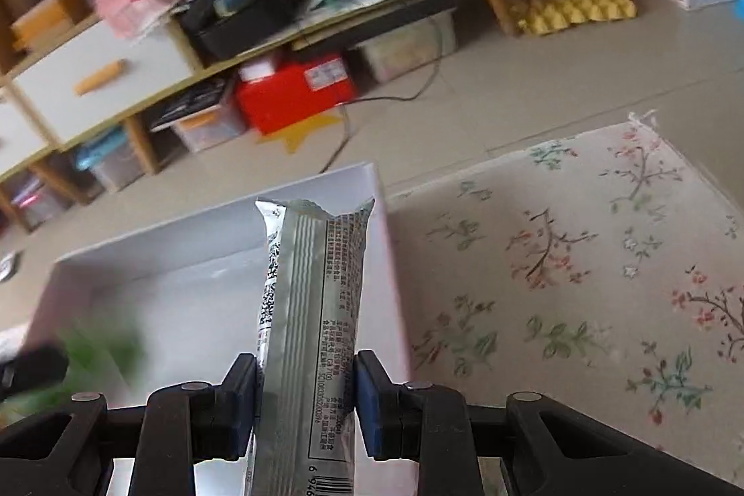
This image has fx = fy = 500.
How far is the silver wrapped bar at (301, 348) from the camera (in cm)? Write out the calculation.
Actual size ≈ 2.4 cm
Endpoints: (258, 346), (354, 351)
Size in the image = √((354 − 258)² + (351 − 346)²) = 96 px
Depth = focal length × actual size ÷ size in the image = 500 × 2.4 ÷ 96 = 12.5 cm
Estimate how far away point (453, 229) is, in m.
0.283
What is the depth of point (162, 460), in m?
0.068
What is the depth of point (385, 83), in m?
0.983
